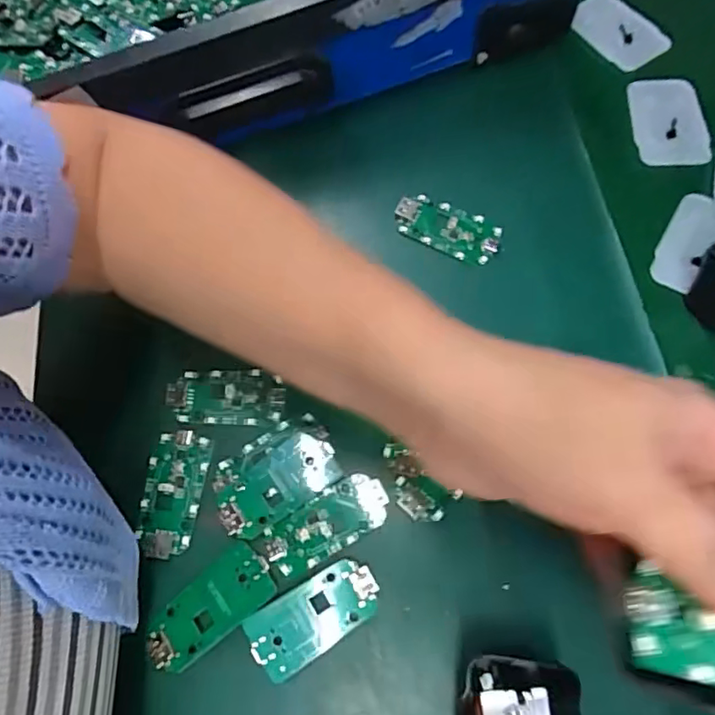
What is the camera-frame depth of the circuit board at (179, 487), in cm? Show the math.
Edge pixels: (188, 429), (154, 559)
Actual span across the line of sight ≈ 7.0 cm
Span in pixels = √((188 − 154)² + (559 − 429)²) = 134 px
Focal length ≈ 550 px
Depth = focal length × actual span / span in pixels = 550 × 7.0 / 134 = 28.7 cm
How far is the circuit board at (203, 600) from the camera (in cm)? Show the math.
Edge pixels: (148, 658), (265, 560)
Actual span across the line of sight ≈ 7.3 cm
Span in pixels = √((265 − 148)² + (658 − 560)²) = 153 px
Depth = focal length × actual span / span in pixels = 550 × 7.3 / 153 = 26.2 cm
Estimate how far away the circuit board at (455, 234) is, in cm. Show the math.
Edge pixels: (394, 209), (499, 249)
Actual span across the line of sight ≈ 6.8 cm
Span in pixels = √((499 − 394)² + (249 − 209)²) = 112 px
Depth = focal length × actual span / span in pixels = 550 × 6.8 / 112 = 33.4 cm
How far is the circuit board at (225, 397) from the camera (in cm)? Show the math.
Edge pixels: (165, 397), (285, 397)
Actual span across the line of sight ≈ 6.6 cm
Span in pixels = 285 − 165 = 120 px
Depth = focal length × actual span / span in pixels = 550 × 6.6 / 120 = 30.2 cm
